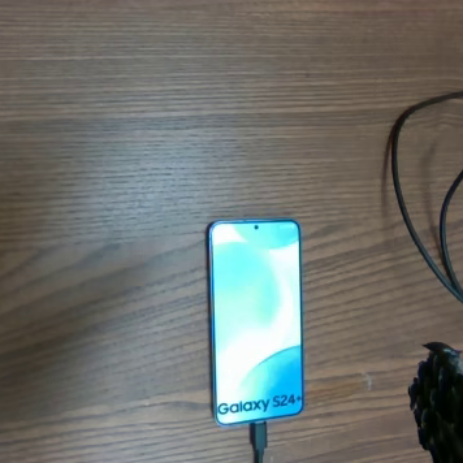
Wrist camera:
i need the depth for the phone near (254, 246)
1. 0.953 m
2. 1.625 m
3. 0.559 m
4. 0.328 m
4
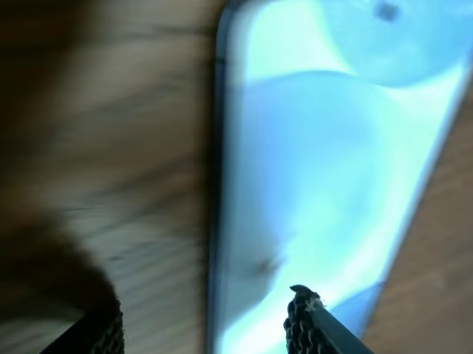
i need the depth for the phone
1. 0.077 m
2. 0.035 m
1
